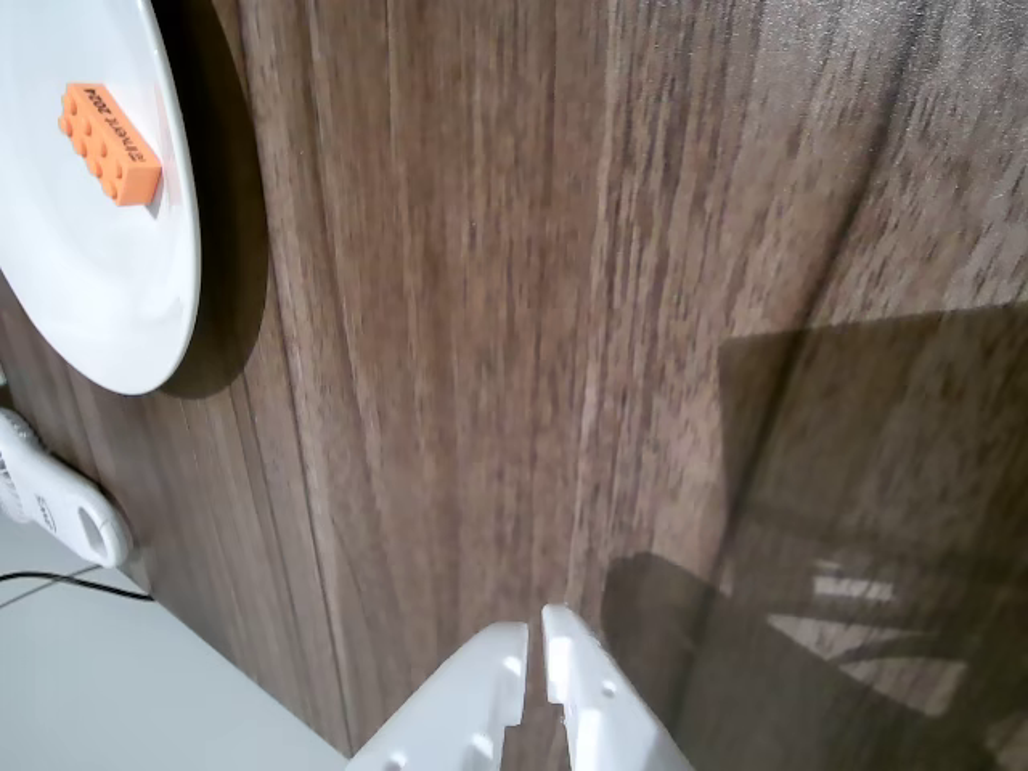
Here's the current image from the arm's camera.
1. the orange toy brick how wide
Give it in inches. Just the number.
0.7
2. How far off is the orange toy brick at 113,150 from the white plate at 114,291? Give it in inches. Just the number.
3.0
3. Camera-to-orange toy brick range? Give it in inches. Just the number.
6.7
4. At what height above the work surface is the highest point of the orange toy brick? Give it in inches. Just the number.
0.9
